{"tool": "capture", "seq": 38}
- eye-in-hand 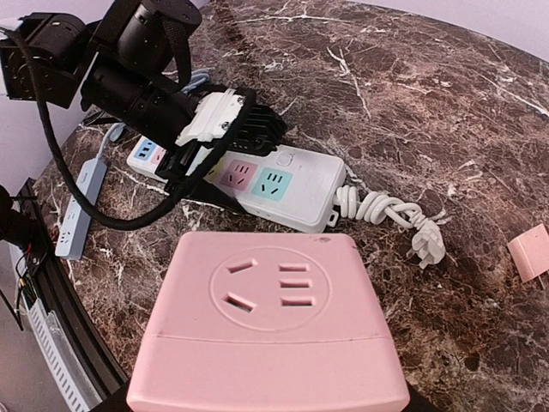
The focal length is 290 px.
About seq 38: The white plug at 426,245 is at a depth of 23.2 cm.
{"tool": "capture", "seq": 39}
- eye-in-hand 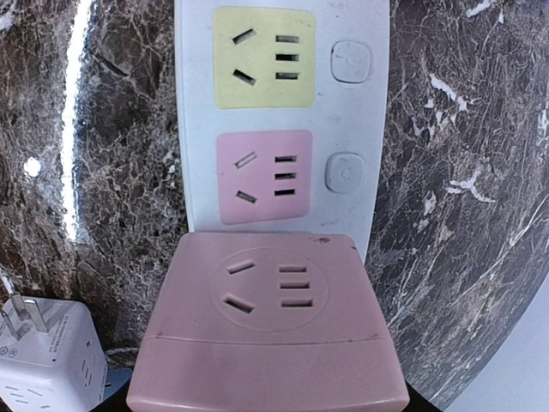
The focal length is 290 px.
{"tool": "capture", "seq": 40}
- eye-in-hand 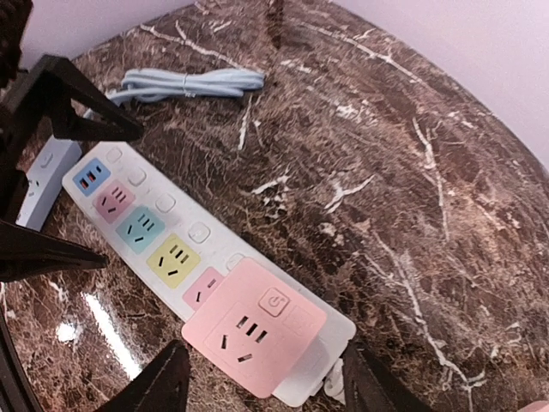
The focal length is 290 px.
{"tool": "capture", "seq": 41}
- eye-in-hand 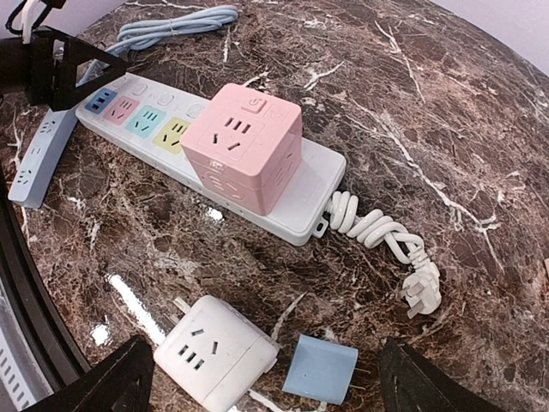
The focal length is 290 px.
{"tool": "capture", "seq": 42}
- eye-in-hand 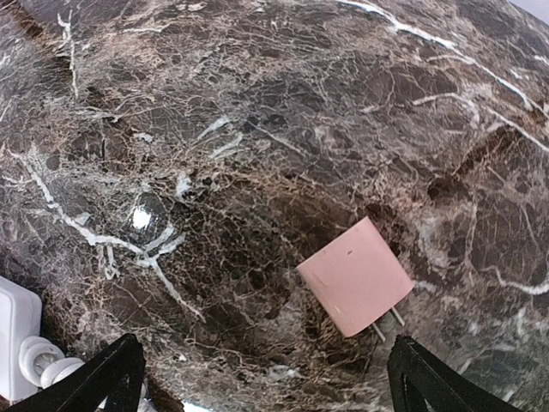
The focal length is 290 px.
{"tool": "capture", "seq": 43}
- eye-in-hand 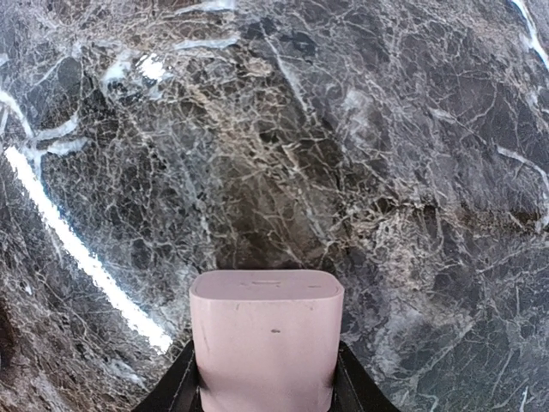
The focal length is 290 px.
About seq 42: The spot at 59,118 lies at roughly 19.1 cm from the camera.
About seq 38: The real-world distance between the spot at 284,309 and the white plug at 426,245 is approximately 21.0 cm.
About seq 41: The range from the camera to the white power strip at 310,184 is 21.9 cm.
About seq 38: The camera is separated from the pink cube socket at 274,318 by 7.1 cm.
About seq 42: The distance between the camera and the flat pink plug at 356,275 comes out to 12.5 cm.
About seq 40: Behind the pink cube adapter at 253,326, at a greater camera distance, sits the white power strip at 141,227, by 8.5 cm.
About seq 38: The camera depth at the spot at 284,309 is 7.3 cm.
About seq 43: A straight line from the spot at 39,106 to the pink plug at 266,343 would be 12.3 cm long.
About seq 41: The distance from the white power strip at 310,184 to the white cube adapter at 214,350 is 13.4 cm.
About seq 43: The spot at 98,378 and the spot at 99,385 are 0.4 cm apart.
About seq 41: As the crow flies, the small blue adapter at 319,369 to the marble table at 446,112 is 29.0 cm.
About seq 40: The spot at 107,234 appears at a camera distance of 22.6 cm.
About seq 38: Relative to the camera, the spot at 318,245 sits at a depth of 9.5 cm.
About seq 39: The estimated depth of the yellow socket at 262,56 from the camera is 8.6 cm.
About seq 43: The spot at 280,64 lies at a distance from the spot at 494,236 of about 11.4 cm.
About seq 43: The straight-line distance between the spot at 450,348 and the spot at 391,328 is 3.8 cm.
